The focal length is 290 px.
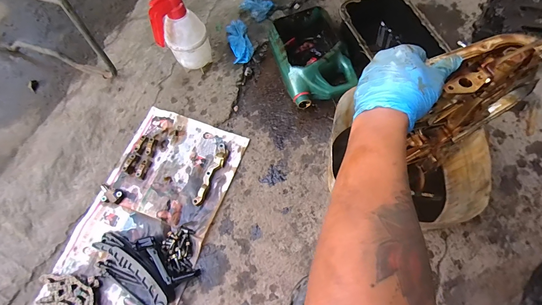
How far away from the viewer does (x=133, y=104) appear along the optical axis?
0.85 metres

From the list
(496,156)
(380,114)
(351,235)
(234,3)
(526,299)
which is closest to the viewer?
(351,235)

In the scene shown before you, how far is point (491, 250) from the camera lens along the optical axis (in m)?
0.63

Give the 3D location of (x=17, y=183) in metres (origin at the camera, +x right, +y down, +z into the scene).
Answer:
(-0.667, 0.081, 0.755)

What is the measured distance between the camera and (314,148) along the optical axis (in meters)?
0.77

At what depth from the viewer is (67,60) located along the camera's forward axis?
0.88 meters

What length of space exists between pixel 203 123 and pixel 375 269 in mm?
725

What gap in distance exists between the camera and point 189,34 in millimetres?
763

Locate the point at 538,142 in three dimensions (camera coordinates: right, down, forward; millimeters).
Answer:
(670, -24, 720)

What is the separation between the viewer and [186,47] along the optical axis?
0.76 metres

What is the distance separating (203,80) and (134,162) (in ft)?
1.04

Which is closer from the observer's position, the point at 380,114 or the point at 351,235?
the point at 351,235

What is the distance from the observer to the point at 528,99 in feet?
2.52

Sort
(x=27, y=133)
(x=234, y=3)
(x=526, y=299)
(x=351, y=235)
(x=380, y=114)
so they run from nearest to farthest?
(x=351, y=235) → (x=380, y=114) → (x=526, y=299) → (x=27, y=133) → (x=234, y=3)

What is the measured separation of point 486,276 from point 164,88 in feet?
3.12

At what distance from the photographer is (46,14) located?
3.296 ft

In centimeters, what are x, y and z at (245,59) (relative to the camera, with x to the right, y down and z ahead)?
(-8.0, -29.2, 90.4)

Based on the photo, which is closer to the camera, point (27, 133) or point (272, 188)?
point (272, 188)

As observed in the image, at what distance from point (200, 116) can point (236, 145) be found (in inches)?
5.74

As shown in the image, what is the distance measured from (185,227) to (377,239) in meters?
0.62

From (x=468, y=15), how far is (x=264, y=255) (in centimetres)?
93.9

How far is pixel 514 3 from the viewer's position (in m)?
0.83
